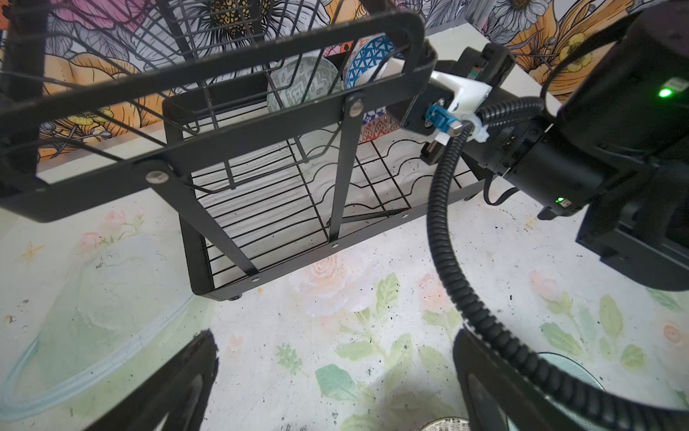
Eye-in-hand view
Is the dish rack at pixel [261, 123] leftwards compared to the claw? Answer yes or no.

Yes

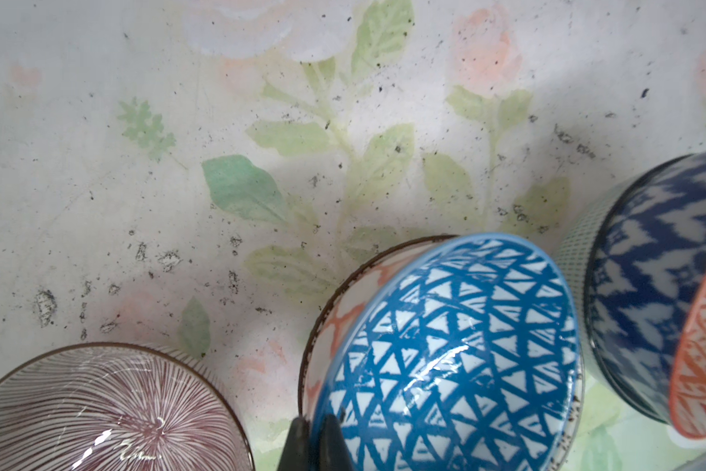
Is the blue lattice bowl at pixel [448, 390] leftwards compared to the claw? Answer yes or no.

No

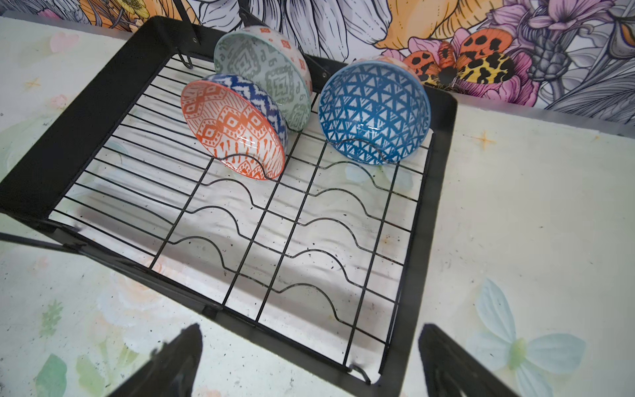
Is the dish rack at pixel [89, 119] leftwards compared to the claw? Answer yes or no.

Yes

